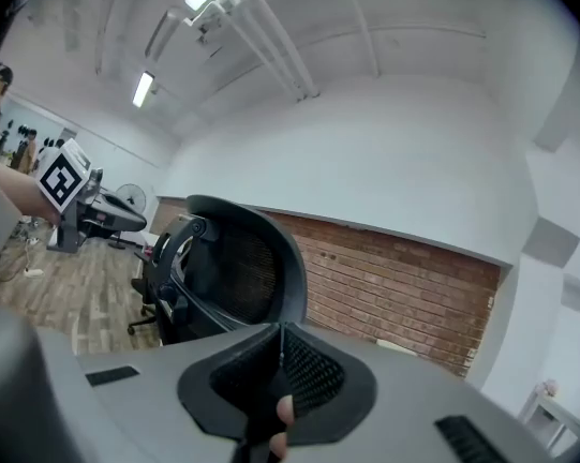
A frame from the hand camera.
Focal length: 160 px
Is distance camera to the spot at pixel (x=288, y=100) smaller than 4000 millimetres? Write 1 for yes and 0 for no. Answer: 1
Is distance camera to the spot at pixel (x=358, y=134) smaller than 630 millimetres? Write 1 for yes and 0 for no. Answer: 0
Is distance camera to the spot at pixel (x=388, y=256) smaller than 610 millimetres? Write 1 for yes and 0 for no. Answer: 0
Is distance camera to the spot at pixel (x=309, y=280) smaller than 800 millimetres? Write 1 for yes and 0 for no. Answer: 0
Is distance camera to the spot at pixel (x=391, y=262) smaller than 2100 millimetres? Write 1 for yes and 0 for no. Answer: 1
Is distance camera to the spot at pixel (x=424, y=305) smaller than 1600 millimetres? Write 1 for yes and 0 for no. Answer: 1
